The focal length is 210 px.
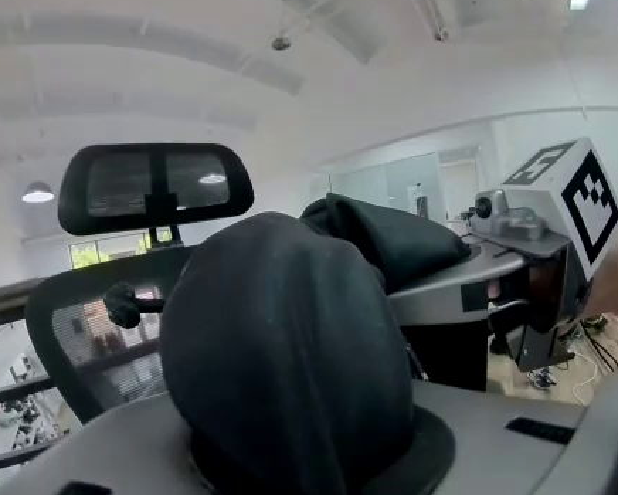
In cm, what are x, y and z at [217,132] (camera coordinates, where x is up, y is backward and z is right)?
(267.3, -443.7, -212.0)

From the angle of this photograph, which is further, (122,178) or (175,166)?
(175,166)

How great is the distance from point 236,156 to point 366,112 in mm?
3417

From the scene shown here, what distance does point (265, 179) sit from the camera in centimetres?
483.0

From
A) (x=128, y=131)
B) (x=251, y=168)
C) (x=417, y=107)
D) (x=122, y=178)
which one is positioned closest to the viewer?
(x=122, y=178)

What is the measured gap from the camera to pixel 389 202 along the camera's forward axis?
4896mm

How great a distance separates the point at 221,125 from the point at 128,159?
493.4cm

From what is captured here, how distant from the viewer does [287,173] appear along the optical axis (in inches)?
174.72

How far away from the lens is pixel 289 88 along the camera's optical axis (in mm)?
3582

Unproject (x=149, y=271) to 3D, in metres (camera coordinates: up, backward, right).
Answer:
(-0.043, -0.341, -0.293)

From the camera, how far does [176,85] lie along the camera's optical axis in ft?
9.034

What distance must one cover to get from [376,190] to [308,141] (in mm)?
2123

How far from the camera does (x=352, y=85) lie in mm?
3012

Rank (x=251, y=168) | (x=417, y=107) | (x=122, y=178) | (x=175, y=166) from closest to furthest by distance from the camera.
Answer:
(x=122, y=178), (x=175, y=166), (x=417, y=107), (x=251, y=168)

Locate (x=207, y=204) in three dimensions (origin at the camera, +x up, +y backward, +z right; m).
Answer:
(0.090, -0.422, -0.212)

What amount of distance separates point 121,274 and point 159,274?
0.069 m

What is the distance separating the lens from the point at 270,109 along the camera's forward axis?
13.722ft

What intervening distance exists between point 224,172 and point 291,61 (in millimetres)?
3804

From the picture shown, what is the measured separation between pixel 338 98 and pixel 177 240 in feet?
12.668

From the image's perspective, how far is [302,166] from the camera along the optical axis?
4090 mm

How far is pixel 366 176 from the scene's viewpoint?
506.5 cm

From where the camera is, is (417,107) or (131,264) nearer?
(131,264)

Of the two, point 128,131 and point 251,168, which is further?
point 251,168
